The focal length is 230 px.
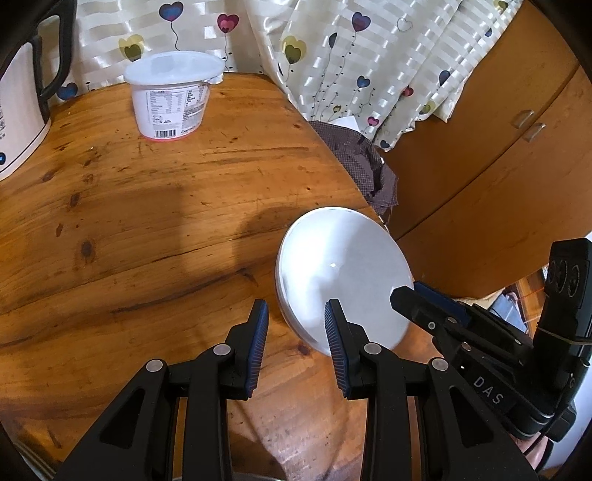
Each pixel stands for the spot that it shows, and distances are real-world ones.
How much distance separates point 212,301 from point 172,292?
0.033m

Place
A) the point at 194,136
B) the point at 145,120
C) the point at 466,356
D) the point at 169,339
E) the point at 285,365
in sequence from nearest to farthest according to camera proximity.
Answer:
the point at 466,356 < the point at 169,339 < the point at 285,365 < the point at 145,120 < the point at 194,136

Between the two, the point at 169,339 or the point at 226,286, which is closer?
the point at 169,339

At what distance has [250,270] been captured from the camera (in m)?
0.188

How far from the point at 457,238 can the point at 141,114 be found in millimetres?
952

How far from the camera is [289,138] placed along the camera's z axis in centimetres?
29.5

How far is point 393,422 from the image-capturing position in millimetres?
44

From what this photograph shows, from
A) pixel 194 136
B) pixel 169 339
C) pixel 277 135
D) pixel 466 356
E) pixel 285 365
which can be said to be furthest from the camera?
pixel 277 135

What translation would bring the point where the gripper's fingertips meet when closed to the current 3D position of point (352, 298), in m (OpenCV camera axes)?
(0.049, 0.007, 0.052)

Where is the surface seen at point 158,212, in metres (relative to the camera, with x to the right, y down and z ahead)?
(-0.123, -0.032, 0.178)

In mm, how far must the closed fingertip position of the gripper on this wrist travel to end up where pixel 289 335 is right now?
56

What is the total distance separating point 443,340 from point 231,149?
27.4 cm

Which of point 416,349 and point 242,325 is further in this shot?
point 416,349

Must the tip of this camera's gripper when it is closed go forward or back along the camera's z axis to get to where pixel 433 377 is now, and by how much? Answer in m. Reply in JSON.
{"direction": "back", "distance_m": 0.073}

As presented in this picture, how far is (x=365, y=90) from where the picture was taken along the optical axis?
59.7cm

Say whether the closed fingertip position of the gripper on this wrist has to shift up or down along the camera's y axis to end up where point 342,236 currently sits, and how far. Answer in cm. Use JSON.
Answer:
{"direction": "up", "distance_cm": 4.4}

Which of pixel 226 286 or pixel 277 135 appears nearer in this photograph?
pixel 226 286

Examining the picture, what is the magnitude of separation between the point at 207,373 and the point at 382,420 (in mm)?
56

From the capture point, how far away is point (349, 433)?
14.7 cm

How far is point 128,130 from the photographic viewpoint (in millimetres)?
204

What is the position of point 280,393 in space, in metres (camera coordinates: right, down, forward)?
(-0.011, 0.112, 0.149)

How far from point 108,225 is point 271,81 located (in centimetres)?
41.7

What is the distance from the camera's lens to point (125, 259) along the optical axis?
0.149 metres

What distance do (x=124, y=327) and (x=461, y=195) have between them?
3.032 ft

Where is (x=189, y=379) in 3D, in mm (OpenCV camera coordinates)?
(-36, 46, 63)

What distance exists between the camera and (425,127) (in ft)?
2.151

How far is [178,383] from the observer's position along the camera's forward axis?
6.1 centimetres
